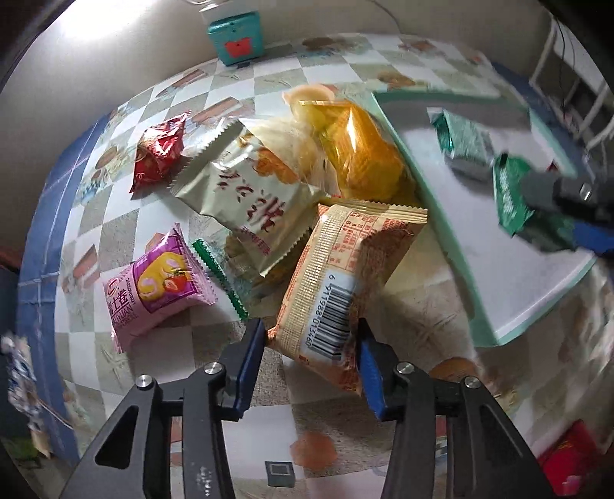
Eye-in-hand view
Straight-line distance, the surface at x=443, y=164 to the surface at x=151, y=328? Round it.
28 centimeters
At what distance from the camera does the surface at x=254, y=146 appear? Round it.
13 centimeters
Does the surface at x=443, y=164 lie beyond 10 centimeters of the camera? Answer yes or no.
yes
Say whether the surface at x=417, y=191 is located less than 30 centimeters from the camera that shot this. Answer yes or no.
yes
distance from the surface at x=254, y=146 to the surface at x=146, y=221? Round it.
14 centimeters
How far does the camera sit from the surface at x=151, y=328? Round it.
15 centimeters
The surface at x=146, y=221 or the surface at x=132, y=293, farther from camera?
the surface at x=146, y=221
